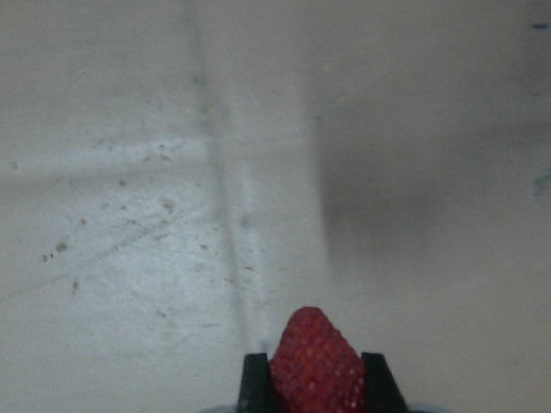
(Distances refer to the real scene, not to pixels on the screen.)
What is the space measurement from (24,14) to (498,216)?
8.24 inches

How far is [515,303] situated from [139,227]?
166mm

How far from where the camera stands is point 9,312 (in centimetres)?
22.3

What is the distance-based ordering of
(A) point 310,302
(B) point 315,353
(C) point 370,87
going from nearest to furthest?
(B) point 315,353
(C) point 370,87
(A) point 310,302

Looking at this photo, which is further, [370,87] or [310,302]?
[310,302]

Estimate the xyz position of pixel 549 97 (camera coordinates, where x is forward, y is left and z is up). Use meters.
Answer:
(0.192, -0.108, 0.043)

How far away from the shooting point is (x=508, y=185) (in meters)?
0.200

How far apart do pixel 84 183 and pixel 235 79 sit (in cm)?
7.8

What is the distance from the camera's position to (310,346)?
13.9cm

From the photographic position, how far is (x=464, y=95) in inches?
7.61

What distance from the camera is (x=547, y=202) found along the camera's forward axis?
7.90 inches

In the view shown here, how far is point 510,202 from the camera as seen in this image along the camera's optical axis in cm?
20.2

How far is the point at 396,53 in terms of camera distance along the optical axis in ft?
0.627

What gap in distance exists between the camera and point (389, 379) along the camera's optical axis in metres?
0.138

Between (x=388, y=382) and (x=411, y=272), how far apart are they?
0.082m

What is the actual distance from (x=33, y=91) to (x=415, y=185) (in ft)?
0.532

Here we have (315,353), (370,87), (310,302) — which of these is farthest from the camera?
(310,302)

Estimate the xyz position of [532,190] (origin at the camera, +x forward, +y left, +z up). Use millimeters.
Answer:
(200, -106, 7)

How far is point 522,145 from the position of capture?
196 mm

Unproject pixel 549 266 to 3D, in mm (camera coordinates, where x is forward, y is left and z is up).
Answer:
(207, -117, -25)

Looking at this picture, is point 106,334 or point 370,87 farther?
point 106,334

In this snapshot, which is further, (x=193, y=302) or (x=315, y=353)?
(x=193, y=302)

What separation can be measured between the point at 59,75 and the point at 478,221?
0.599 ft
